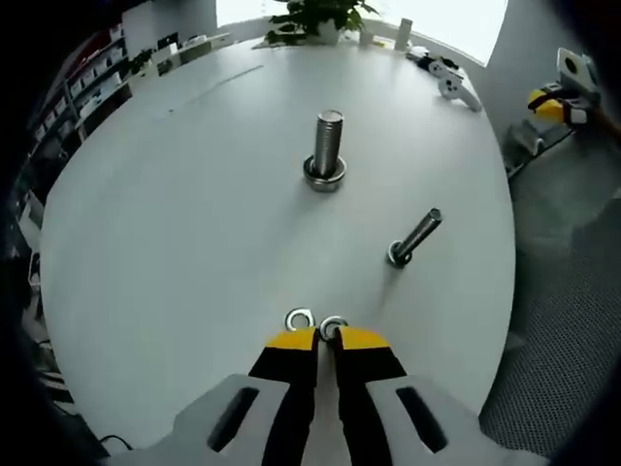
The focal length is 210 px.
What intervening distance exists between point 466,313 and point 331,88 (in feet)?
1.210

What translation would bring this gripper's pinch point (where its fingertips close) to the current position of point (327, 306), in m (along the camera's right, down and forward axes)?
(0.005, -0.004, 0.008)

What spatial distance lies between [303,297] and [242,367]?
0.066 meters

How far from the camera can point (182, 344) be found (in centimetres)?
10.8

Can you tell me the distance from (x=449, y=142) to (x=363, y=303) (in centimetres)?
27.0

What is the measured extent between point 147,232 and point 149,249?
20mm

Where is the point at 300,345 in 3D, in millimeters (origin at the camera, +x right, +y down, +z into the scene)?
(-11, 49, 83)

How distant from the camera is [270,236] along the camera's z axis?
0.153 m

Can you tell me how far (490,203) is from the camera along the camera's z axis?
0.633 ft

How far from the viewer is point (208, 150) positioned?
0.196 metres

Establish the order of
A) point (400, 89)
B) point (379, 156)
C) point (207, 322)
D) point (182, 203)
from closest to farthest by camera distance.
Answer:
1. point (207, 322)
2. point (182, 203)
3. point (379, 156)
4. point (400, 89)

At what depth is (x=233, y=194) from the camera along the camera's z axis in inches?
6.64

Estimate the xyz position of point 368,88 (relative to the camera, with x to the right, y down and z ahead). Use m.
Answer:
(0.082, -0.274, 0.302)

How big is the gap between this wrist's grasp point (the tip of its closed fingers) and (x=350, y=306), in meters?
0.023

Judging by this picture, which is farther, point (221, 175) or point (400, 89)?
point (400, 89)

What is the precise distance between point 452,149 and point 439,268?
0.194 meters

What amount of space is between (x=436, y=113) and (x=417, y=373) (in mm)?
399

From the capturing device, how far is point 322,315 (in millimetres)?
129

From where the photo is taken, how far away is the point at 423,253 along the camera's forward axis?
154 mm

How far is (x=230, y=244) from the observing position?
14.7 centimetres

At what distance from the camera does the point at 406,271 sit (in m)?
0.147

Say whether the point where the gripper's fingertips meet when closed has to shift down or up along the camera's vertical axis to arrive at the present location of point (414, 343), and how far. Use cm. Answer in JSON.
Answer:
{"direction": "down", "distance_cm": 2.5}

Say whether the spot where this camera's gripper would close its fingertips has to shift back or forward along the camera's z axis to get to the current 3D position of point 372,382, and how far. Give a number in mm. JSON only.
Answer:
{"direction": "back", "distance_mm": 67}

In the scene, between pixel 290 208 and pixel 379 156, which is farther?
pixel 379 156

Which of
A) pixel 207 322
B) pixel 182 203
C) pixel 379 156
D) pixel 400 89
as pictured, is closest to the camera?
pixel 207 322

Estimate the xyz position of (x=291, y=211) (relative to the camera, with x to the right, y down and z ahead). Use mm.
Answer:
(-26, -21, 164)

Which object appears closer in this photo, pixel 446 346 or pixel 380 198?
pixel 446 346
